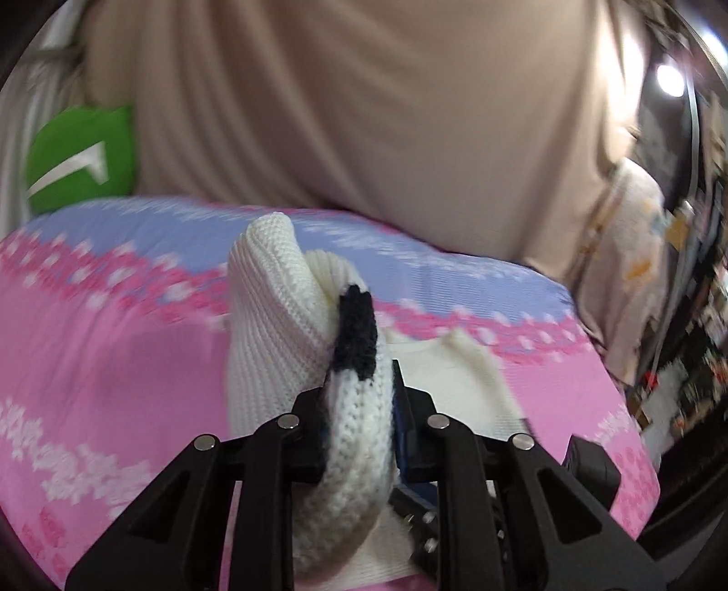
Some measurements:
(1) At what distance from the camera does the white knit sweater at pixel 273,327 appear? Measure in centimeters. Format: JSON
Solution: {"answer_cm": 12.6}
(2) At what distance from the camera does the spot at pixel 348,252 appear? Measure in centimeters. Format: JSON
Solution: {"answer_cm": 49.1}
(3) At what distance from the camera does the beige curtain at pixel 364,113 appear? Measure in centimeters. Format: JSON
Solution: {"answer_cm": 42.6}
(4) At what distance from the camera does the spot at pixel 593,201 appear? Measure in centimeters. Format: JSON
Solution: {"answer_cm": 61.3}
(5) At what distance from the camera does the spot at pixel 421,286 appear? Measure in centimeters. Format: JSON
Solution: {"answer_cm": 48.9}
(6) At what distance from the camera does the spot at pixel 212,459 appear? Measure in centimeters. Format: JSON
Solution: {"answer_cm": 5.7}
